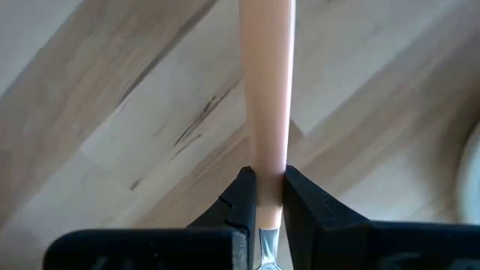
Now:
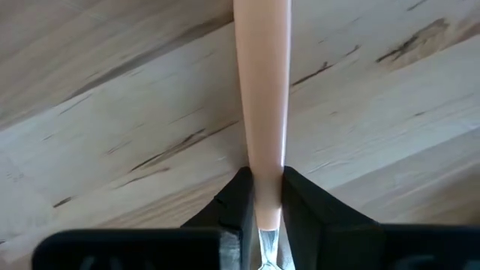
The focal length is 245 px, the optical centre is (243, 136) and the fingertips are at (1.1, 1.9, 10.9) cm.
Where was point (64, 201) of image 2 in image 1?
[137, 182]
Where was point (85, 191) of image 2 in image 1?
[148, 171]
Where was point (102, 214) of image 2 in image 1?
[164, 186]
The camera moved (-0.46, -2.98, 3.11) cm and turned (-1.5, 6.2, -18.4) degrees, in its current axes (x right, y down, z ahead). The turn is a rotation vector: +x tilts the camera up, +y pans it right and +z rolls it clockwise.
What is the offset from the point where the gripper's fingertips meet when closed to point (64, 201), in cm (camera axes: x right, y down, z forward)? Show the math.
Match in image 1: (137, 182)
Lens distortion: small
With the camera's turn undone = (137, 182) rotated by (1.5, -6.2, 18.4) degrees = (96, 136)
Shift in y = 136 - 201 = -65 px
Pixels from centre = 136 - 136 = 0 px
Depth = (focal length * move down - pixels from centre * move ahead) / shift = (245 * (-2.98) - 0 * 3.11) / (-65) = (-730.1 - 0) / (-65) = -730.1 / (-65) = 11.2 cm
Right of the camera = (x - centre x) * depth / focal length = (64 - 243) * 11.2 / 245 = -8.2 cm
Down from the camera = (y - centre y) * depth / focal length = (201 - 136) * 11.2 / 245 = 3.0 cm
From the fingertips = (right, down, depth) - fingertips = (-8.2, 3.0, 11.2) - (1.1, 1.9, 10.9) = (-9.3, 1.1, 0.3) cm
Between the fingers? no
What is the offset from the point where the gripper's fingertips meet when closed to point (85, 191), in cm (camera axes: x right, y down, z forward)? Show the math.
Match in image 1: (148, 171)
Lens distortion: small
With the camera's turn undone = (148, 171) rotated by (1.5, -6.2, 18.4) degrees = (111, 129)
Shift in y = 129 - 191 = -62 px
Pixels from centre = 129 - 136 = -7 px
Depth = (focal length * move down - pixels from centre * move ahead) / shift = (245 * (-2.98) - (-7) * 3.11) / (-62) = (-730.1 - (-21.77)) / (-62) = -708.33 / (-62) = 11.4 cm
Right of the camera = (x - centre x) * depth / focal length = (85 - 243) * 11.4 / 245 = -7.4 cm
Down from the camera = (y - centre y) * depth / focal length = (191 - 136) * 11.4 / 245 = 2.6 cm
From the fingertips = (right, down, depth) - fingertips = (-7.4, 2.6, 11.4) - (1.1, 1.9, 10.9) = (-8.5, 0.7, 0.5) cm
Between the fingers? no
